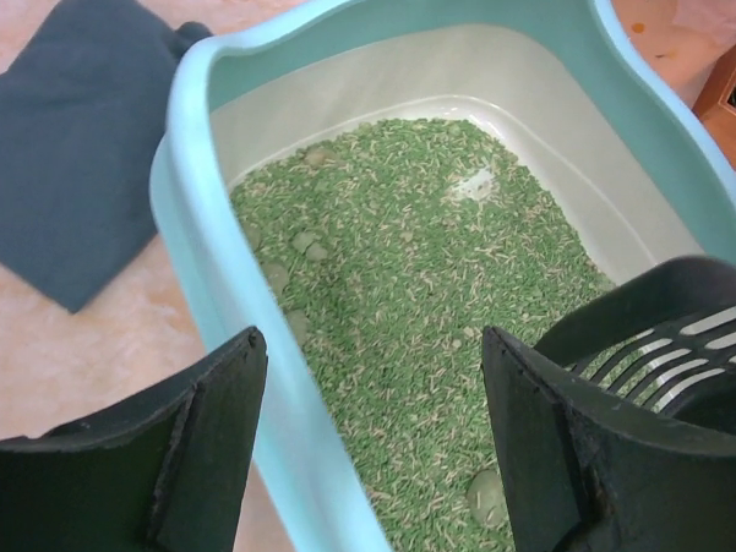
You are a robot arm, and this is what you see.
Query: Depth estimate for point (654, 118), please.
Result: Roughly 0.293 meters.
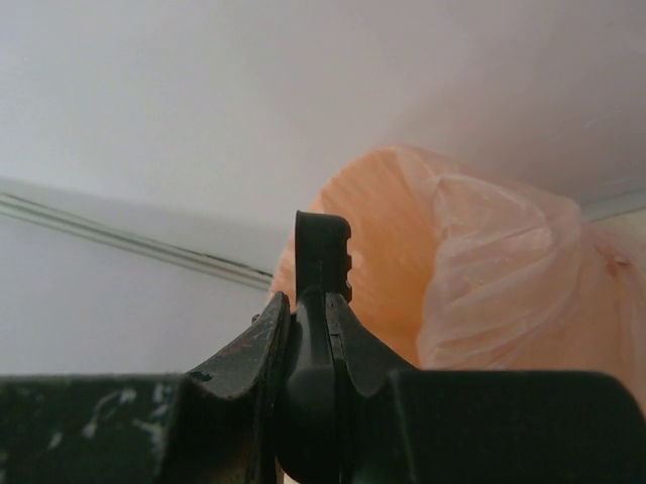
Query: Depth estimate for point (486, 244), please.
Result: Roughly 0.173 meters.
